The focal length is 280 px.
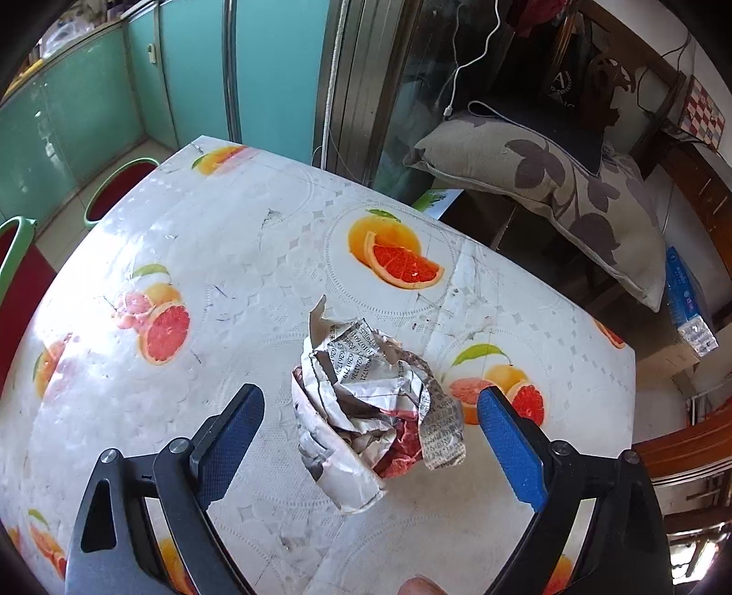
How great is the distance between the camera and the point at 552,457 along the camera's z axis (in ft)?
0.203

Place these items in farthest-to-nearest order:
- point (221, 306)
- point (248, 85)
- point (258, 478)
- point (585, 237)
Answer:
point (248, 85) → point (585, 237) → point (221, 306) → point (258, 478)

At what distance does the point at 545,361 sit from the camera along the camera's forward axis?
0.568ft

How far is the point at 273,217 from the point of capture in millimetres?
191

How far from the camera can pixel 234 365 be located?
14.2 centimetres

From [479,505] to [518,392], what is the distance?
77 mm

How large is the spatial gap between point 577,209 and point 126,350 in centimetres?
53.6

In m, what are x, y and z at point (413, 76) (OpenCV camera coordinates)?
(0.052, -0.257, 0.230)

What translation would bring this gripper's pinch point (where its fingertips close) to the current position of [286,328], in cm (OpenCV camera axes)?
(-4.7, -2.5, 2.8)

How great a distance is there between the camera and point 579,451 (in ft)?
0.476

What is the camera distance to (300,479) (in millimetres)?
122

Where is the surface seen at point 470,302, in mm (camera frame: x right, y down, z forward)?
(71, -5, 185)

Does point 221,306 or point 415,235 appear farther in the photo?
point 415,235

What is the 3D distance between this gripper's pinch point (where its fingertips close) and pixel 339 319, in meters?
0.050

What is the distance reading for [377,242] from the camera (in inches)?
7.64

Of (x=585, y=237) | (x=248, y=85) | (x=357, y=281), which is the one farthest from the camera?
(x=248, y=85)

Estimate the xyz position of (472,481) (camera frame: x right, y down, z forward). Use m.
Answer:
(0.061, 0.099, 0.132)

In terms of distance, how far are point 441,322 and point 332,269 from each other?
7.7 centimetres

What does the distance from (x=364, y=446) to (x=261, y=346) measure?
9.0cm

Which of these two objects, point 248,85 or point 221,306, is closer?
point 221,306

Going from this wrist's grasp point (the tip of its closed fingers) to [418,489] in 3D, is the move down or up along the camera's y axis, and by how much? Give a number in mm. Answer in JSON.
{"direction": "down", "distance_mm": 60}

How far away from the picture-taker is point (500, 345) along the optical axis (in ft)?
0.569

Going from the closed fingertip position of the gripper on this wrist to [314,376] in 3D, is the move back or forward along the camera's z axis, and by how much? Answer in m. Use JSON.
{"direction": "back", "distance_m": 0.026}

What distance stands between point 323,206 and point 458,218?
1.137 ft

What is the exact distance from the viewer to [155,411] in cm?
12.0

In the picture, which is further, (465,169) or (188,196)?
(465,169)

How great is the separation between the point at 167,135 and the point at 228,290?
1.214m
